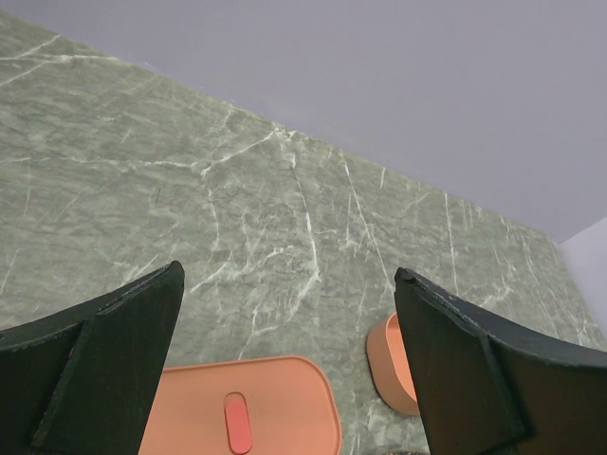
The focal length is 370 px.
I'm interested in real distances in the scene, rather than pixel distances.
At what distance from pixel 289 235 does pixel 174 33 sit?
30.2 cm

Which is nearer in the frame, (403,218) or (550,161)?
(403,218)

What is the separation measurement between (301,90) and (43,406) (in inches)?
21.01

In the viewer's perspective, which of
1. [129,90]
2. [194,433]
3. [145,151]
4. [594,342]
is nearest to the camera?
[194,433]

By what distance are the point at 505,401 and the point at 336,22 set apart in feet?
1.658

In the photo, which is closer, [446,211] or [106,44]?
[106,44]

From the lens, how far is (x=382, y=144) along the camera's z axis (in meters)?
0.629

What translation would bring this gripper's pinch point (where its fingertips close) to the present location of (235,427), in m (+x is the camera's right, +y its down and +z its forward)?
(-0.047, 0.141, 0.145)

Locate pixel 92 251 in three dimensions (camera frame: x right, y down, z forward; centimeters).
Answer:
(-18.7, 1.9, 32.8)

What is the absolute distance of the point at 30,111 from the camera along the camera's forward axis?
37.9 centimetres

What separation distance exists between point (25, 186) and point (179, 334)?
195 millimetres

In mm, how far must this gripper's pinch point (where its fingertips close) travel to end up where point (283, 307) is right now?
250

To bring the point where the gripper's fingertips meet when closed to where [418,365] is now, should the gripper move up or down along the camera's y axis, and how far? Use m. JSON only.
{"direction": "down", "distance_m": 0.026}

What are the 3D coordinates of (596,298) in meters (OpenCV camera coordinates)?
(0.616, 0.143, 0.769)

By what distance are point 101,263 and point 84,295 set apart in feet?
0.107

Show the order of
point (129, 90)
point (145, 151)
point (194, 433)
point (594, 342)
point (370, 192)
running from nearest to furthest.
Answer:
point (194, 433)
point (145, 151)
point (129, 90)
point (370, 192)
point (594, 342)

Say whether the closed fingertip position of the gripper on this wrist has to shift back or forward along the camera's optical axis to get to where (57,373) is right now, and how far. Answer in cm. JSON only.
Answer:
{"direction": "back", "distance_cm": 7.4}

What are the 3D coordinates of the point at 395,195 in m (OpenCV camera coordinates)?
(0.157, -0.057, 0.623)

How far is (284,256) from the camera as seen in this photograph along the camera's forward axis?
1.416 ft

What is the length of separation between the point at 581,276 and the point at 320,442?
775 mm

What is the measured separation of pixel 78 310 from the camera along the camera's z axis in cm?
9.7

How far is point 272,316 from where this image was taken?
37.9 centimetres

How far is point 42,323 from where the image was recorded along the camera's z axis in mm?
87

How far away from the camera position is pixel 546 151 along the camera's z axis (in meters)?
0.654

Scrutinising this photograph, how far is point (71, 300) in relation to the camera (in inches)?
11.71

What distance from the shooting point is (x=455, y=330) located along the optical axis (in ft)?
0.293
